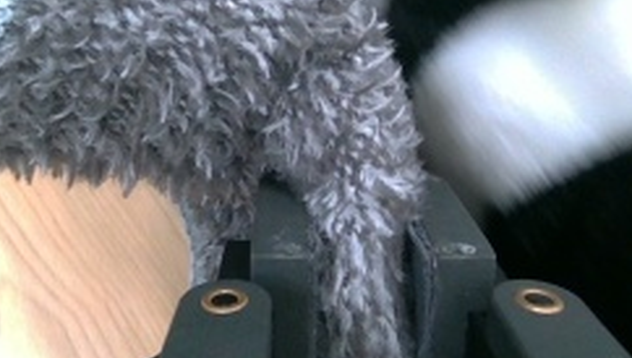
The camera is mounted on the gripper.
How far does the surface at [348, 356] lie from the point of view of this shot? -> 7.9 cm
camera to the surface at [531, 312] distance pls -> 7.0 cm
Estimate how far from the lens the surface at [450, 207] is. -> 8.7 cm
Give me the depth of the surface at [50, 312]. -> 16.0 cm
depth from camera for the surface at [199, 296] -> 7.1 cm
